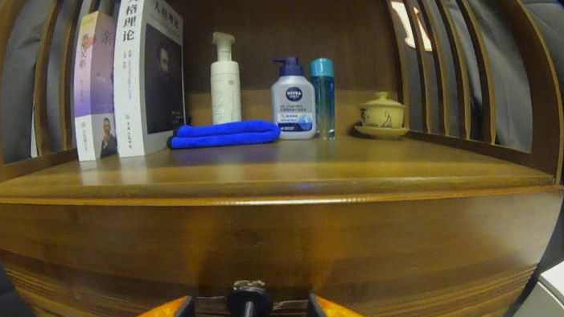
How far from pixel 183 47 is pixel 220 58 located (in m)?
0.142

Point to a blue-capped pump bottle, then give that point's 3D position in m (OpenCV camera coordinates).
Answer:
(293, 98), at (0.016, -0.094, 0.353)

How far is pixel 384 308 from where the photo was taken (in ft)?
0.471

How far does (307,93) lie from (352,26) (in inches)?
9.85

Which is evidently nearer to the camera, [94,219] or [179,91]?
[94,219]

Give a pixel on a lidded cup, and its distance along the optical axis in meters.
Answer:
(382, 114), 0.366 meters

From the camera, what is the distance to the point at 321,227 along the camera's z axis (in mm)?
135

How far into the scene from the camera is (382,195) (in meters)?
0.137

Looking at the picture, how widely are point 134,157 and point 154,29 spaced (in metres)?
0.201

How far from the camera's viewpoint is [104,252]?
0.133m

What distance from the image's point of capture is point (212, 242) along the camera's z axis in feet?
0.441

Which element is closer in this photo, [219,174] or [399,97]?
[219,174]

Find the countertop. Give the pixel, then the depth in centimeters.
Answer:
(267, 174), 15.7 centimeters

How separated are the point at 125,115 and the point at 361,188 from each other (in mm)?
257

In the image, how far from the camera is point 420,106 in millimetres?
405

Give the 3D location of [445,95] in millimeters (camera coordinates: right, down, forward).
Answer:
(236, -114, 319)

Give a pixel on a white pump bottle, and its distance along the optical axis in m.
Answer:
[225, 80], 0.359 m

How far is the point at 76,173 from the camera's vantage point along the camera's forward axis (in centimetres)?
18.5

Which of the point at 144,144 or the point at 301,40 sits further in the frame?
the point at 301,40

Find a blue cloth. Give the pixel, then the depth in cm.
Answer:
(225, 138), 30.8 cm

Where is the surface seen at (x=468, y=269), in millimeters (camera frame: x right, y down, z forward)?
(144, 85, 144)

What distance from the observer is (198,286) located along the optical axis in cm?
13.7
